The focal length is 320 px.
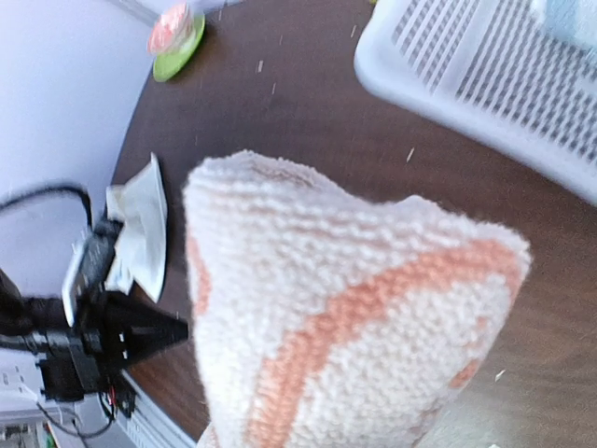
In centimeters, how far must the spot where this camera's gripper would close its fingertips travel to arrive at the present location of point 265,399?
4.0

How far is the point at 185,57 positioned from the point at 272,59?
0.215 meters

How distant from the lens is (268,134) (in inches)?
14.89

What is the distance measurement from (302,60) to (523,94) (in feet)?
0.884

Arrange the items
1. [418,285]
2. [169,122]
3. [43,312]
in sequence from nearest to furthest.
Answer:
[418,285] < [43,312] < [169,122]

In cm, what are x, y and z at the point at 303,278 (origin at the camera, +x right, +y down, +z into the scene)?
(0.0, 1.1, 6.0)

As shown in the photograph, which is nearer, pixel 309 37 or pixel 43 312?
pixel 43 312

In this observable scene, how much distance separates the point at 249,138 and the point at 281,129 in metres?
0.050

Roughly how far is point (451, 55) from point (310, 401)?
311 millimetres

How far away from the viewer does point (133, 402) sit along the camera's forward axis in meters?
0.436

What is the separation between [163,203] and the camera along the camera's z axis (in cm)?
45.9

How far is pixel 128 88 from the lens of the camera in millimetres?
630

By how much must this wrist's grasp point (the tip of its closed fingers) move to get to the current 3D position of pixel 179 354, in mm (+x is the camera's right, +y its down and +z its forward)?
(-174, 130, 301)

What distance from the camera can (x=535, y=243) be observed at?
210mm

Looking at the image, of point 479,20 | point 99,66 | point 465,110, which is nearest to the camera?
point 465,110

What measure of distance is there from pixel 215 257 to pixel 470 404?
0.260 metres

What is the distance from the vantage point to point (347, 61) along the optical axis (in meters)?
0.338

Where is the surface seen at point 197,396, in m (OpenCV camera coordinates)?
(-0.142, 0.233, 0.364)

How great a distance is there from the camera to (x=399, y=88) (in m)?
0.214

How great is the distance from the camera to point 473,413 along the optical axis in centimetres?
20.7

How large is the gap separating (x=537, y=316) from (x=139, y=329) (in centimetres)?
33.8

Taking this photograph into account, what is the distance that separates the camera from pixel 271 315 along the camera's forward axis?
6.0 centimetres

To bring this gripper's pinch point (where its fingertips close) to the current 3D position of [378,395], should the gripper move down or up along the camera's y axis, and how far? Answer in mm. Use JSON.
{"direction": "up", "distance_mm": 20}

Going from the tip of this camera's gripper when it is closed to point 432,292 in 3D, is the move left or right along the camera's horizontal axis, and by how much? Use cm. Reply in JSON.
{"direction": "right", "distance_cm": 2.3}

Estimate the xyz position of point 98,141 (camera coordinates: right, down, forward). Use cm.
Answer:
(-46.6, -18.4, 60.1)

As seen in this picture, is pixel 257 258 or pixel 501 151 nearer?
pixel 257 258

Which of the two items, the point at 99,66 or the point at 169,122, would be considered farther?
the point at 99,66
